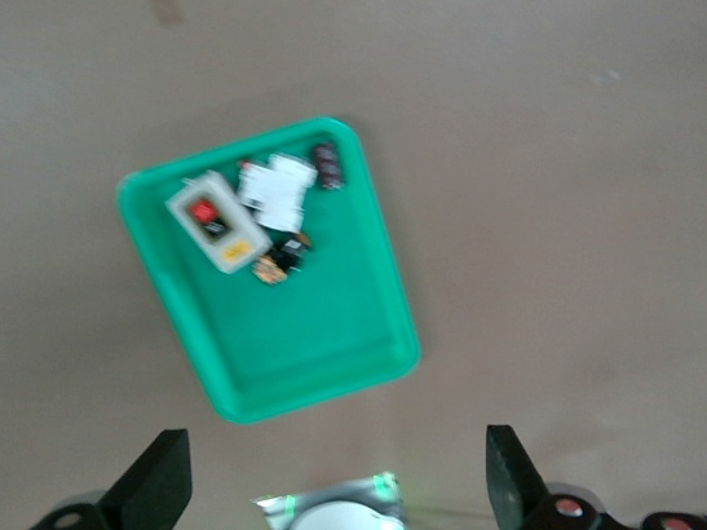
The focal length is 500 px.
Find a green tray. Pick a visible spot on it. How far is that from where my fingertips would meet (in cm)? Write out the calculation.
Where the fingertips would meet: at (341, 436), depth ≈ 16.4 cm
Green tray: at (314, 338), depth ≈ 63.2 cm
Forward = object depth - fingertip depth = 63.2 - 16.4 = 46.8 cm
Right of the fingertips ≈ -6.2 cm
Down from the fingertips ≈ 5.2 cm
Distance = √(forward² + right² + down²) = √(46.8² + (-6.2)² + 5.2²) = 47.5 cm
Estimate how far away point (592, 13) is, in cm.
54.5
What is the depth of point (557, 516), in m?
0.10
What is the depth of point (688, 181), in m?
0.62
